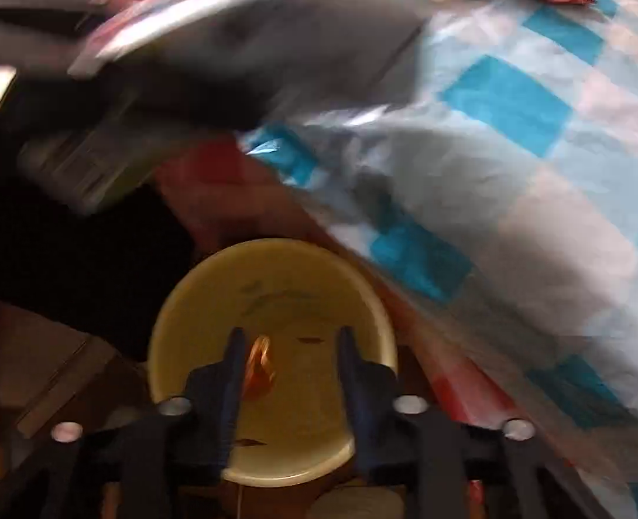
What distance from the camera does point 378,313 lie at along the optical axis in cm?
27.6

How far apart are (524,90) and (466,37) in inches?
1.88

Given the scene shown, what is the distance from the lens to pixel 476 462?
6.6 cm

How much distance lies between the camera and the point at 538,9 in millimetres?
167

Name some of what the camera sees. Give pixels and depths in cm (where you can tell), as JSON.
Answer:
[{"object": "orange scrap", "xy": [260, 370]}, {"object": "yellow bin", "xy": [174, 320], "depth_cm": 31.1}]

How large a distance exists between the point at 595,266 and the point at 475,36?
13.6 cm

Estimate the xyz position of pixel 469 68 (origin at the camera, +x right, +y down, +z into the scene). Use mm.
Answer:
(74, -91, 146)

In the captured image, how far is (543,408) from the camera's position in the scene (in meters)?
0.129

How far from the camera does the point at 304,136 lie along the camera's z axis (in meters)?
0.152

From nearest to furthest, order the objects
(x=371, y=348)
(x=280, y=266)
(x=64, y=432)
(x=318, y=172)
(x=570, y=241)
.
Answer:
(x=64, y=432) → (x=570, y=241) → (x=318, y=172) → (x=371, y=348) → (x=280, y=266)

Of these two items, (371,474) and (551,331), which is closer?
(371,474)

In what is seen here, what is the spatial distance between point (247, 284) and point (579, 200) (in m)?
0.298

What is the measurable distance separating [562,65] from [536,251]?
0.414 feet

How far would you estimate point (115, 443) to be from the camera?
6.3 centimetres

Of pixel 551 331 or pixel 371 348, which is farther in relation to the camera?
pixel 371 348

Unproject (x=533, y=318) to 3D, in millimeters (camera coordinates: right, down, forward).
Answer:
(76, 21, 110)

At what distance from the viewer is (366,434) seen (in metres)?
0.074

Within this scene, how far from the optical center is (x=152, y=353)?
29.7 cm
